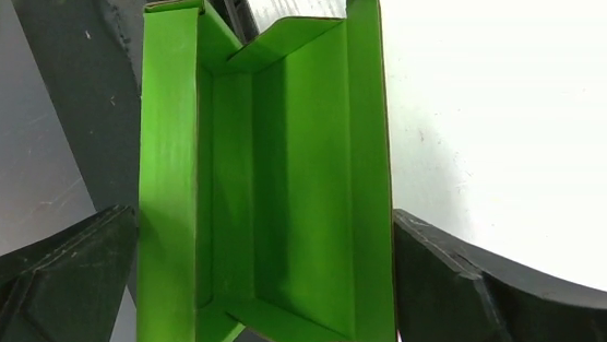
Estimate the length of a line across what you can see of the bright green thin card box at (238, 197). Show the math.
True size ≈ 8.0 cm
Opposite edges: (140, 197), (390, 197)
Size in the image = 390 - 140 = 250 px
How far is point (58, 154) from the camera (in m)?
0.293
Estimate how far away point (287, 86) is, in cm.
19.0
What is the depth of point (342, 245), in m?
0.150
